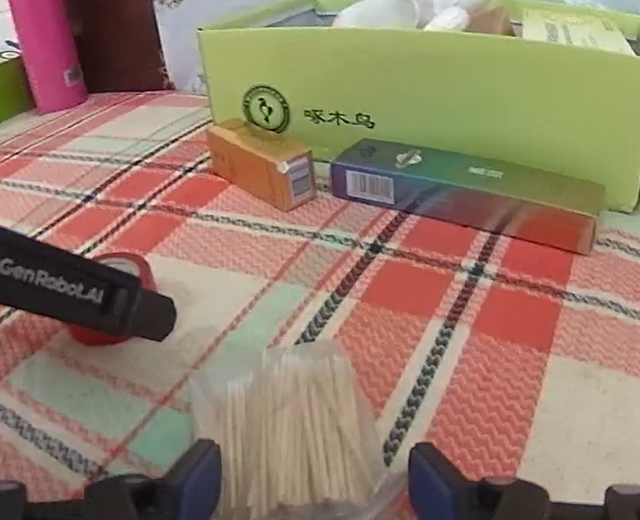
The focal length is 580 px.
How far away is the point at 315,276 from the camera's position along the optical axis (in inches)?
10.36

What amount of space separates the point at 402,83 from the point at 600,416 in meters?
0.204

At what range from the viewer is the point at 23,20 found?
1.779 ft

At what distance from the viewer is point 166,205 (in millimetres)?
341

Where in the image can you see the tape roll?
[123,266]

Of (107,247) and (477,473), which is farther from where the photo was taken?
(107,247)

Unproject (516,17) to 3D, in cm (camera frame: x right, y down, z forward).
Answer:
(14.4, -18.2, 39.2)

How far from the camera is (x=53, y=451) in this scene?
185mm

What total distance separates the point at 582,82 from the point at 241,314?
19.8cm

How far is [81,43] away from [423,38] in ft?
1.609

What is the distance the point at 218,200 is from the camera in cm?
33.8

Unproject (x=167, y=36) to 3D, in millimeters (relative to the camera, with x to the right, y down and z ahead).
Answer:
(-152, -229, 551)

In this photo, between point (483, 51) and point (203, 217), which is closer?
point (483, 51)

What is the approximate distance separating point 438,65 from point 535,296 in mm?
133

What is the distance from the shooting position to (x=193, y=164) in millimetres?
385

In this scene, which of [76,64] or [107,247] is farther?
[76,64]

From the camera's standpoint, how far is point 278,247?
0.947 feet

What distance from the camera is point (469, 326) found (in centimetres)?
22.7
